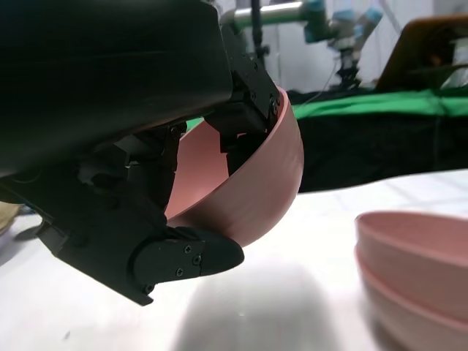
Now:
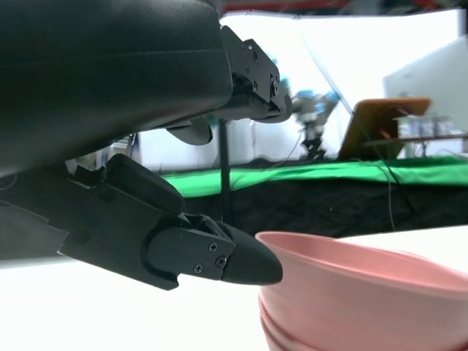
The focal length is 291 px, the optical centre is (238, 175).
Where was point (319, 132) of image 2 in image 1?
[356, 59]
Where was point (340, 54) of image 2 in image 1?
out of view
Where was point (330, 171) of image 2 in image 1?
[374, 105]
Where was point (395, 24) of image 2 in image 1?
out of view
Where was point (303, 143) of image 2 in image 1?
[338, 73]
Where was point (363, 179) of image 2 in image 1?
[409, 113]
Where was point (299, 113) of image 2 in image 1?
[333, 39]
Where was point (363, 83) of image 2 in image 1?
out of view
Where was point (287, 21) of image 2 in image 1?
out of view
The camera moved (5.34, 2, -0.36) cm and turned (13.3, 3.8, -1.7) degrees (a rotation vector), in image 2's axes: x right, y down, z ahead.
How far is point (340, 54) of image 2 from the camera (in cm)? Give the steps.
Match in image 1: out of view, so can't triangulate
Depth by eye: about 212.2 cm
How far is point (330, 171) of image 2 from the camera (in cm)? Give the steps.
Match in image 1: (374, 105)
Lens distortion: small
Without the rotation = (374, 105) rotated by (-13.3, -3.8, 1.7) degrees = (349, 178)
Disparity in x = 349 - 330 = 19 px
Pixels from centre = 349 - 238 = 111 px
Depth = (focal length * move right - pixels from centre * move ahead) / disparity = (291 * 5.34 - 111 * (-0.36)) / 19 = (1553.94 - (-39.96)) / 19 = 1593.9 / 19 = 83.9 cm
